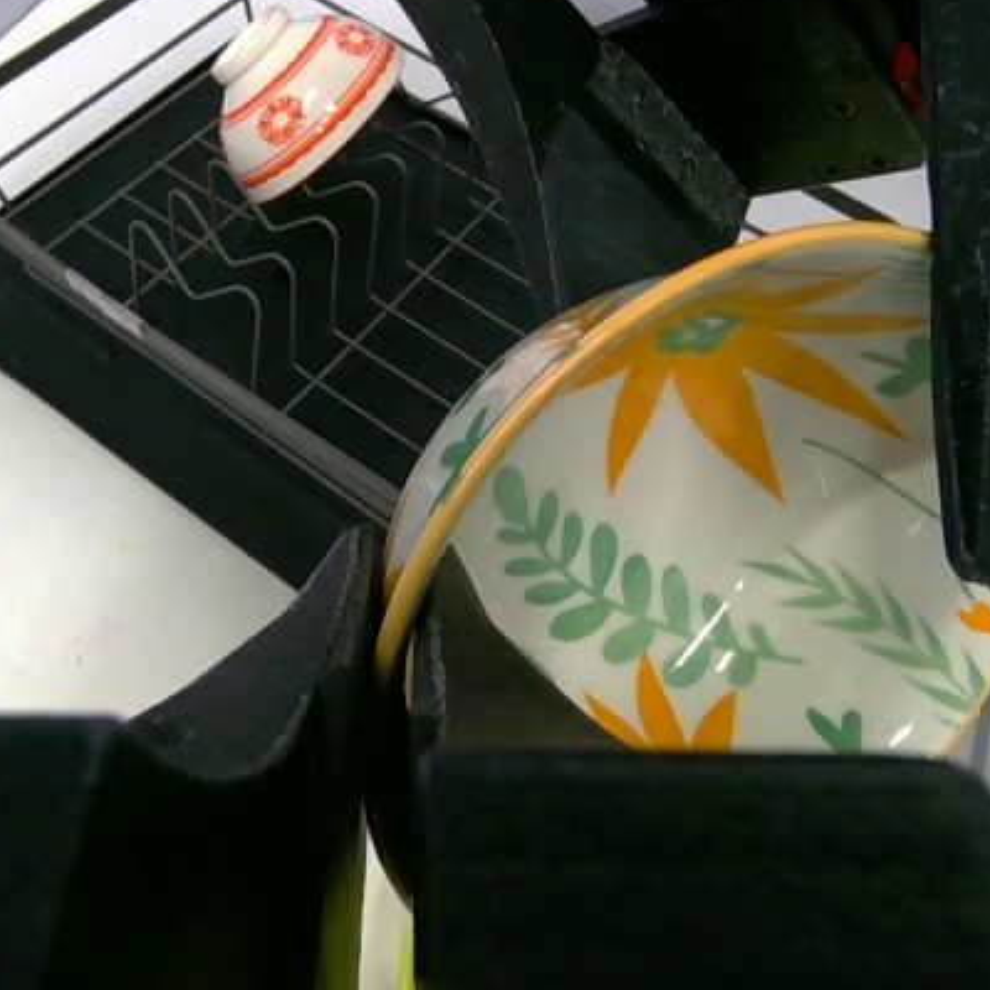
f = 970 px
Query: Determine whether the small red-and-white patterned bowl at [305, 80] is narrower than 2.4 in. Write 1 for yes and 0 for no.
Result: 0
Query: Can you estimate how far the floral bowl at [684, 493] is from the small red-and-white patterned bowl at [305, 80]?
Result: 14.2 in
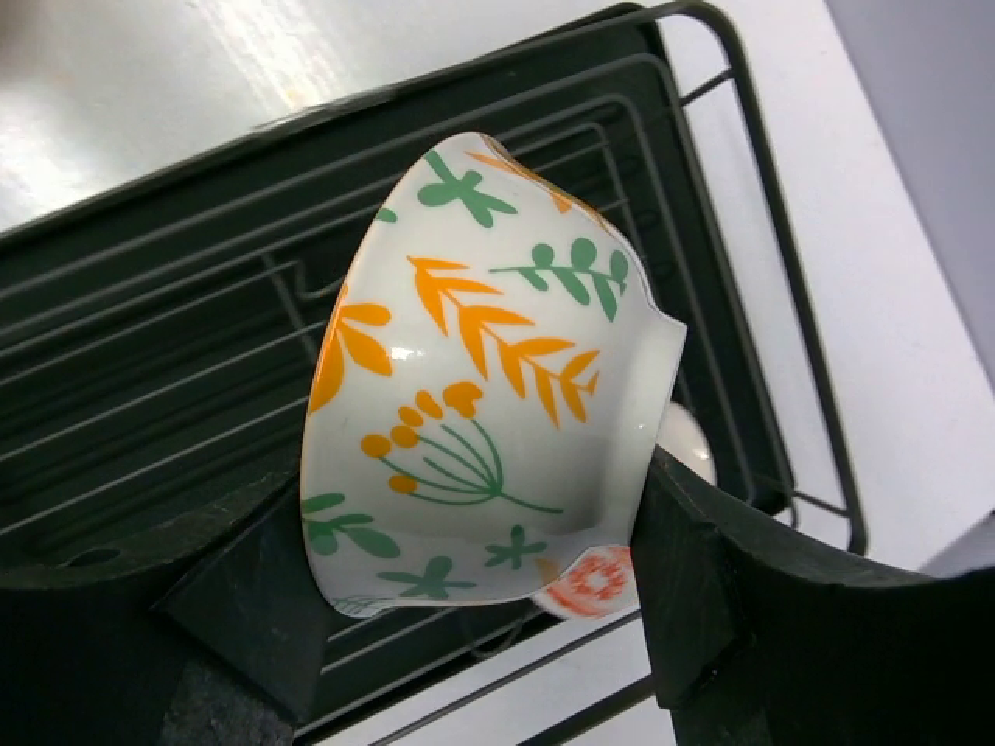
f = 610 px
Query: Determine whether the floral bowl at [492, 387] is narrower than 5 in. Write 1 for yes and 0 for no.
Result: 1
